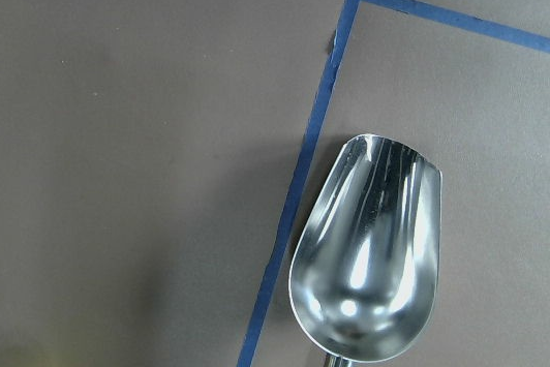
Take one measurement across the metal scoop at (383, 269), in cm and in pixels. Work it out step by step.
Actual size ≈ 9.8 cm
Edges: (296, 252), (437, 280)
Size in the image = √((437 - 296)² + (280 - 252)²) = 144 px
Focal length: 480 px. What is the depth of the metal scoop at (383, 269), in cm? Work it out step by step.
Distance from the camera = focal length × actual size / size in the image = 480 × 9.8 / 144 = 32.7 cm
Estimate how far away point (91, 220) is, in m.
0.352
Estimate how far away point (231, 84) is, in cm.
34.1
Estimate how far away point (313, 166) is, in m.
0.345
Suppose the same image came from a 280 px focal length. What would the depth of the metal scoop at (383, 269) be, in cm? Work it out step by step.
Distance from the camera = focal length × actual size / size in the image = 280 × 9.8 / 144 = 19.1 cm
